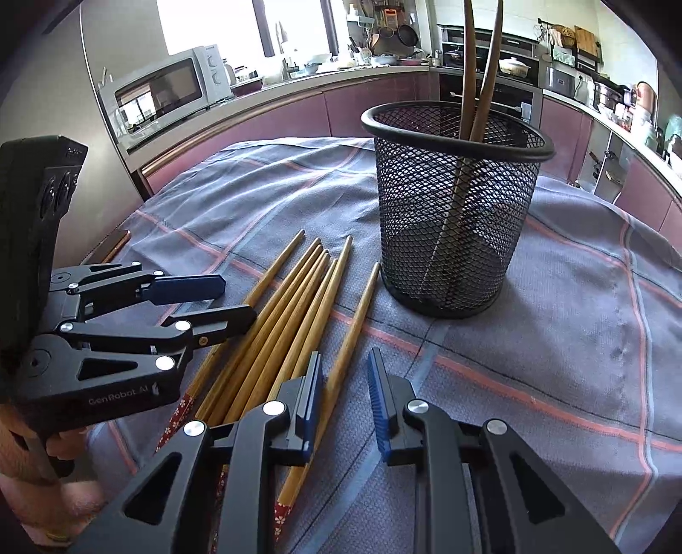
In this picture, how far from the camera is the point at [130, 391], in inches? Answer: 2.5 inches
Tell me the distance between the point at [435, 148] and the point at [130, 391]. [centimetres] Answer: 13.1 centimetres
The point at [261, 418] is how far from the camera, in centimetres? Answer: 7.2 centimetres
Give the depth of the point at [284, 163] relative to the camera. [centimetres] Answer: 29.2 centimetres
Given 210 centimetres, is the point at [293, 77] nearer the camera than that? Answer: yes
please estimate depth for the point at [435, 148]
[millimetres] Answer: 70 millimetres
